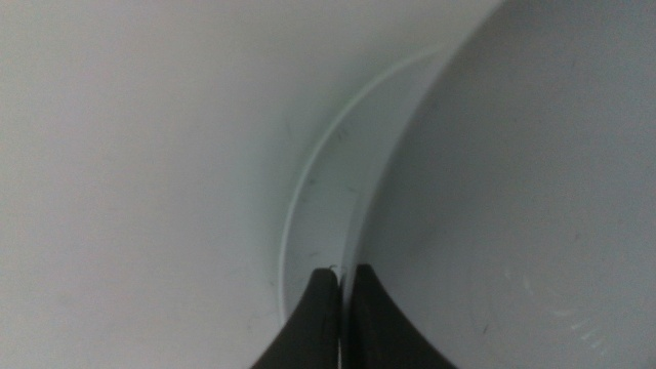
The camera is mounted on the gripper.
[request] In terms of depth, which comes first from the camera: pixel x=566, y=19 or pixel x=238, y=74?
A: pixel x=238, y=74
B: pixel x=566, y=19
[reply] B
